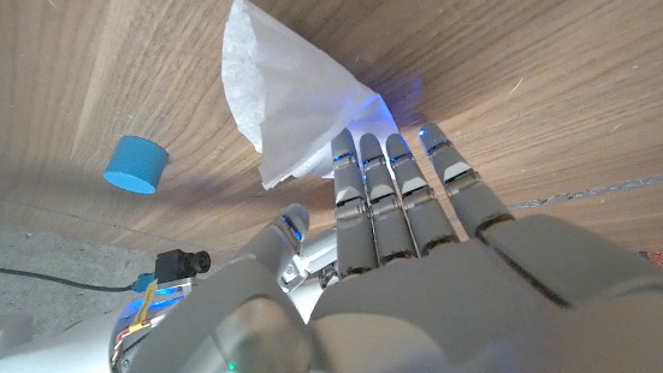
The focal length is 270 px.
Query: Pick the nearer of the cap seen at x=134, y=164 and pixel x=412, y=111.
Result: Pixel x=412, y=111.
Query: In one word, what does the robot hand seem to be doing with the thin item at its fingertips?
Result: Grasping
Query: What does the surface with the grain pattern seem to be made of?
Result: Wood or wood-look laminate
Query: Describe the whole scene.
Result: A grey robotic hand with jointed fingers reaches over a surface with a wood-grain pattern. A crumpled, thin white sheet lies at its fingertips, and a small blue cylindrical object sits off to the left. A small black camera-like device with a cable is visible at the lower left, with a grey floor beyond the surface.
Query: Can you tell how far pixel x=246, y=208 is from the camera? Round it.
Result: Roughly 0.37m.
